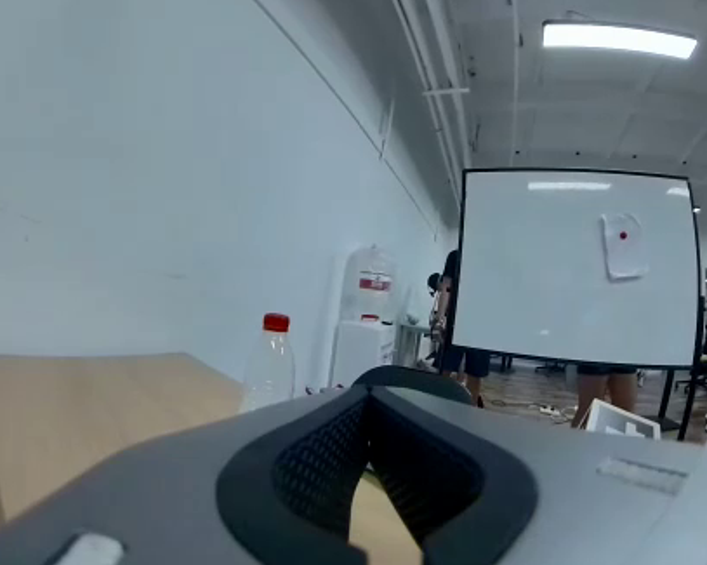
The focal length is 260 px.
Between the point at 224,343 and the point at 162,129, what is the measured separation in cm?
71.8

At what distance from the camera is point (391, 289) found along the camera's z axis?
157.7cm

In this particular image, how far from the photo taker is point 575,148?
297.1cm

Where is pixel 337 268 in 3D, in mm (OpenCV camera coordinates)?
(-90, -79, 1489)

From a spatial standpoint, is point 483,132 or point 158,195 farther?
point 483,132

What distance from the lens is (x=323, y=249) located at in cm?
135.7

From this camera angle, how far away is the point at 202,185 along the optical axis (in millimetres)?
731

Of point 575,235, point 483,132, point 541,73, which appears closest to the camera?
point 575,235

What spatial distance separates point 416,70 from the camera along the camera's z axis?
213.9 cm

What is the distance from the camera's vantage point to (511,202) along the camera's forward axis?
1.037m

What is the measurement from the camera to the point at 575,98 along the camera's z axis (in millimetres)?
2104

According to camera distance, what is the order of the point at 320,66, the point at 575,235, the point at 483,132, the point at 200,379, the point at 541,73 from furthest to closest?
the point at 483,132 → the point at 541,73 → the point at 320,66 → the point at 575,235 → the point at 200,379

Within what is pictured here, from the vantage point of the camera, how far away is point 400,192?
2.226 metres

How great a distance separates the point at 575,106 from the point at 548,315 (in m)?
3.284

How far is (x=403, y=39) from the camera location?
186.6 centimetres

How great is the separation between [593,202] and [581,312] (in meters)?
0.478

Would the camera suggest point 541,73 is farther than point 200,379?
Yes

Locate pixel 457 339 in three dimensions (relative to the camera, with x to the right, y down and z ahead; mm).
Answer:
(460, 259, 1106)

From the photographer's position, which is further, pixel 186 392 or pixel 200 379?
pixel 200 379

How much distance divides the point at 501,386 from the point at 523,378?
71.5 cm

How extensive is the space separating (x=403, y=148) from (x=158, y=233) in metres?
2.185

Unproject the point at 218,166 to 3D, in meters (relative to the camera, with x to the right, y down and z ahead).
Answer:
(-0.449, -0.378, 0.763)

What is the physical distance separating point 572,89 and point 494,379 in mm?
3951
